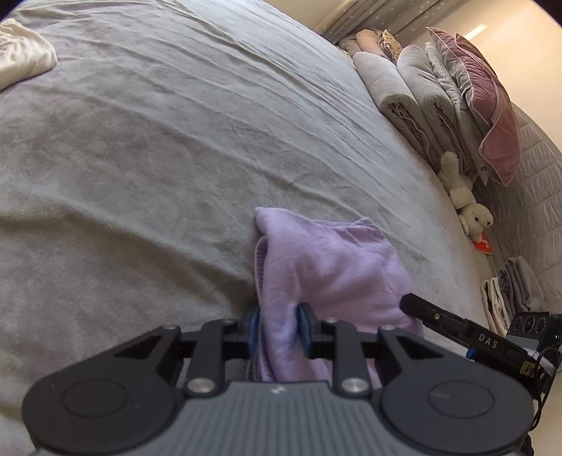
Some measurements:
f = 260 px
point (85, 213) vs the grey bed sheet at (158, 158) farther	the grey bed sheet at (158, 158)
the grey bed sheet at (158, 158) / the plush toy at (464, 199) distance	92.7 cm
the lilac garment at (326, 266) distance to camera	17.2 cm
depth gap the plush toy at (464, 199) vs point (233, 226)	54.7 cm
line length point (135, 371) to the lilac garment at (326, 266)	13.5 cm
point (135, 371) range from camera	6.1 cm
sensor-to-point (393, 168) distance	50.0 cm
point (393, 168) to point (463, 250) straight line	36.6 cm
